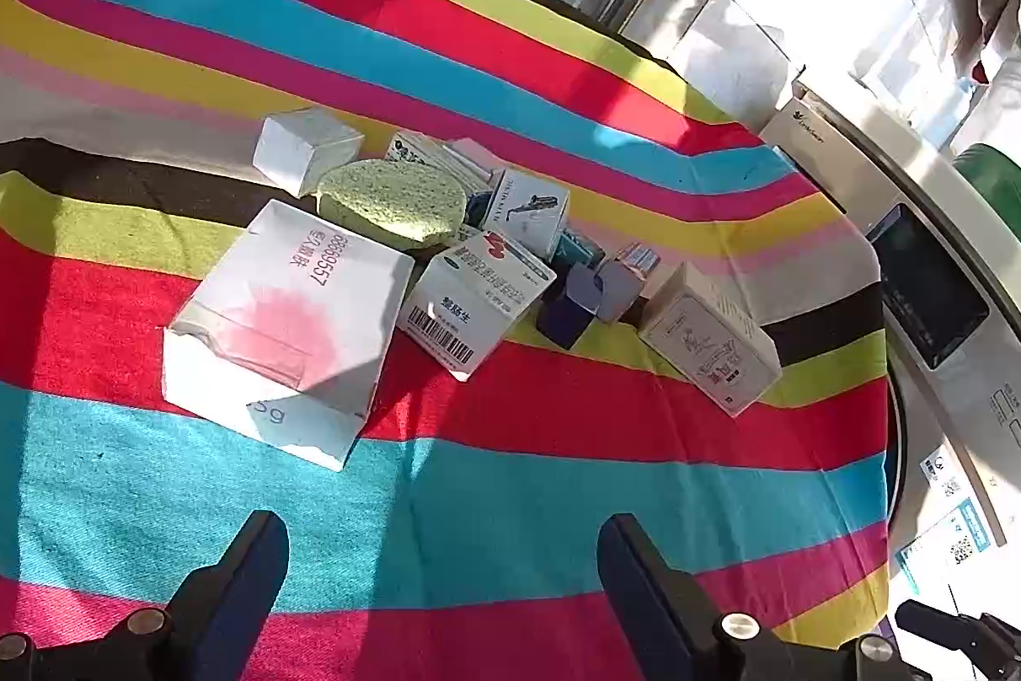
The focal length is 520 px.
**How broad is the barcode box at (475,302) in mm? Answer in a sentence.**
The barcode box at (475,302) is approximately 42 millimeters in width.

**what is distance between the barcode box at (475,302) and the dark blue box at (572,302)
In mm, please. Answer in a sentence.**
The actual distance between the barcode box at (475,302) and the dark blue box at (572,302) is close to 85 millimeters.

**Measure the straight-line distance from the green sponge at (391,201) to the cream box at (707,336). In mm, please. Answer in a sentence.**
Taking depth into account, the green sponge at (391,201) and the cream box at (707,336) are 216 millimeters apart.

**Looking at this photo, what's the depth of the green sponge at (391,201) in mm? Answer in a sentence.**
Along the camera's viewing axis, the green sponge at (391,201) is 252 millimeters out.

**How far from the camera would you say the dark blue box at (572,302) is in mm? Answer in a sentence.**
The distance between the lens and the dark blue box at (572,302) is 265 millimeters.

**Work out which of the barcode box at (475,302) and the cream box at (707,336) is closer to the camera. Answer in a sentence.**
Of the barcode box at (475,302) and the cream box at (707,336), the shallower in depth is the barcode box.

